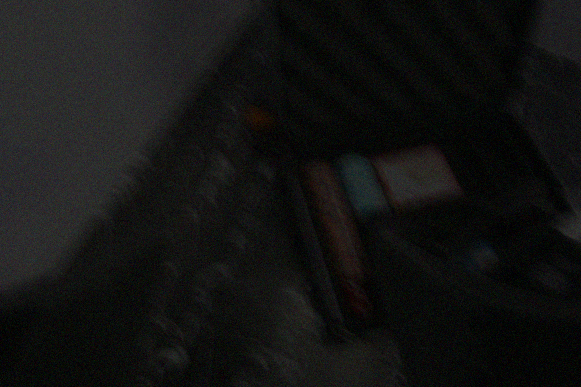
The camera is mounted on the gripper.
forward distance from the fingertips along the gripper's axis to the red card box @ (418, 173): 21.1 cm.
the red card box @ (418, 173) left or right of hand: Right.
